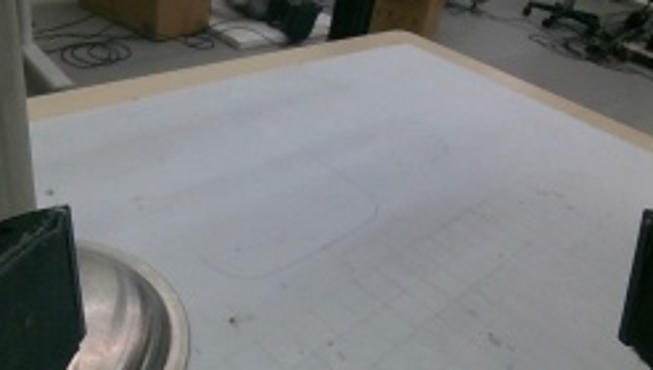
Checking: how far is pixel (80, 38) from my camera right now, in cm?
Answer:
Around 214.8 cm.
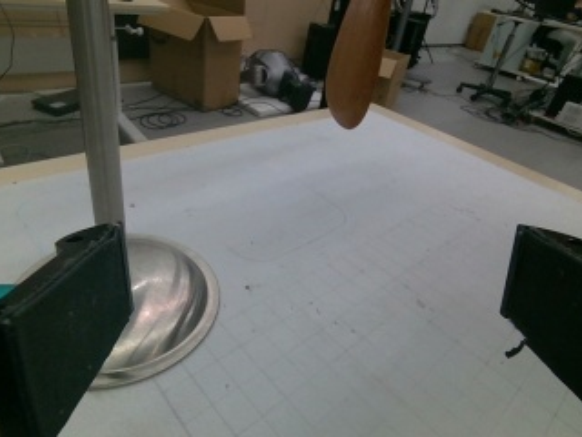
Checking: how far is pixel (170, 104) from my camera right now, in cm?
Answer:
Around 231.8 cm.
